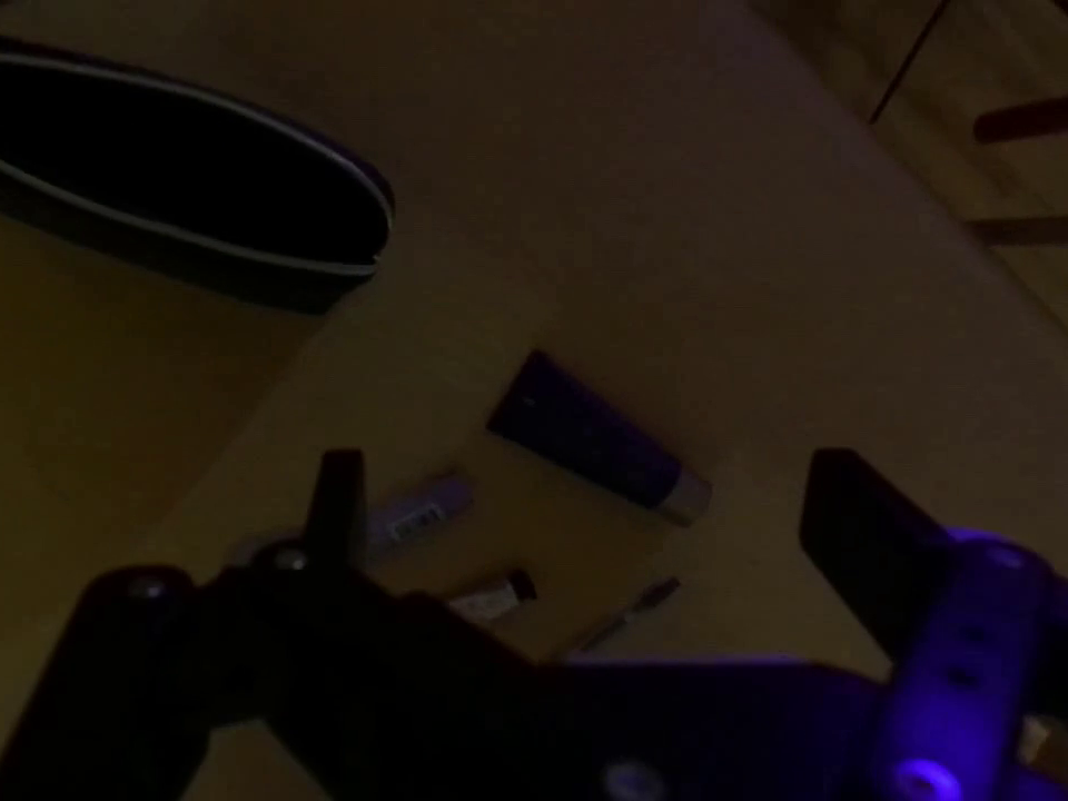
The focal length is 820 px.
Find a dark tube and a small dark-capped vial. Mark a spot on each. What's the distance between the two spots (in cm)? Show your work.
Dark tube: at (583, 429), depth ≈ 41.5 cm
Small dark-capped vial: at (493, 599), depth ≈ 43.1 cm
Offset in the image plane ≈ 10.0 cm
Depth offset = 43.1 − 41.5 = 1.6 cm
Distance = √(offset in the image plane² + depth offset²) = √(10.0² + 1.6²) = 10.1 cm
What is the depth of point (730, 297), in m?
0.42
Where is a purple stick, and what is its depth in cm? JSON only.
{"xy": [418, 517], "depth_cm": 41.1}
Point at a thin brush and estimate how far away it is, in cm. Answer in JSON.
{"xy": [628, 613], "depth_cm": 45.1}
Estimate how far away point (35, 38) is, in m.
0.35
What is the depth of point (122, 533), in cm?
40.1
